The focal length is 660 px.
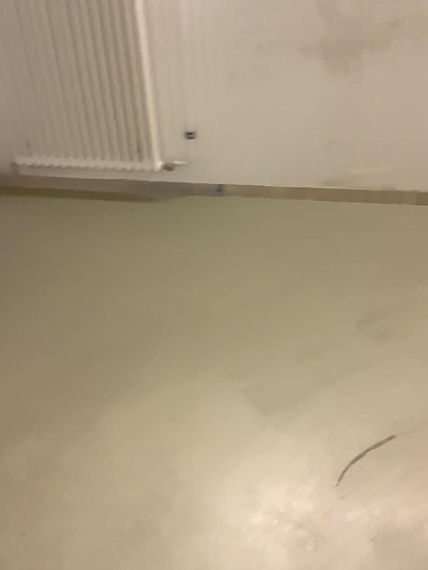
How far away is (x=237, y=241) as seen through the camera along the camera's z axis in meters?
2.86

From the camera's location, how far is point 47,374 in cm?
222

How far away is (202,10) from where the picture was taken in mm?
2724

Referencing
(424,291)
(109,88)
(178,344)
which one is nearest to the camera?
(178,344)

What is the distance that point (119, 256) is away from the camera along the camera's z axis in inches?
111

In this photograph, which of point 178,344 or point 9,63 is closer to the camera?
point 178,344

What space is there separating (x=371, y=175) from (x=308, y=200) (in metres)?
0.31

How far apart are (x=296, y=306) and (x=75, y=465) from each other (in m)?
0.99

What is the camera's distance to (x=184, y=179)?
10.4ft

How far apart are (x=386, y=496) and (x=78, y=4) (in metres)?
2.23

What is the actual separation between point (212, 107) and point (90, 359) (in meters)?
1.32

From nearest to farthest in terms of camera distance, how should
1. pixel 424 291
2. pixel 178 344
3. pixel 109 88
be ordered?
pixel 178 344 → pixel 424 291 → pixel 109 88

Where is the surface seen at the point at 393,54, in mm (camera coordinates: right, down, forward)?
(741, -954, 2674)

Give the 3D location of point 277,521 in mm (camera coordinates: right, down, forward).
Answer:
(164, 603, 1711)

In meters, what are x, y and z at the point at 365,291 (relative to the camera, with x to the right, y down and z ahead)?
(0.58, 0.02, 2.51)

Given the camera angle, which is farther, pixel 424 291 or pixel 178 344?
pixel 424 291

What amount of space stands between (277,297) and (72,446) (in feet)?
3.14

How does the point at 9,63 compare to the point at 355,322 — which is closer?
the point at 355,322

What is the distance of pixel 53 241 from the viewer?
2948 millimetres

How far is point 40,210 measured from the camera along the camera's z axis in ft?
10.5

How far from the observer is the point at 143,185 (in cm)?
325

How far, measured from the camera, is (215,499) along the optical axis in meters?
1.78

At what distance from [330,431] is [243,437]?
26cm
